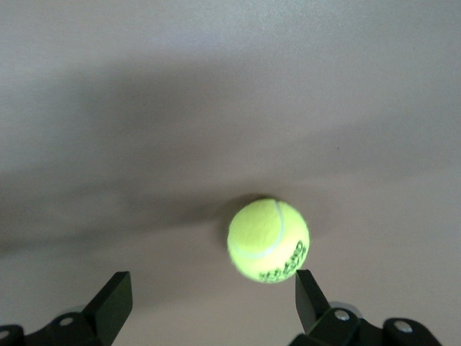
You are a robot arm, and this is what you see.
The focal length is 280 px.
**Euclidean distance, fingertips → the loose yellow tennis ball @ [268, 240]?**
Approximately 6.4 cm.

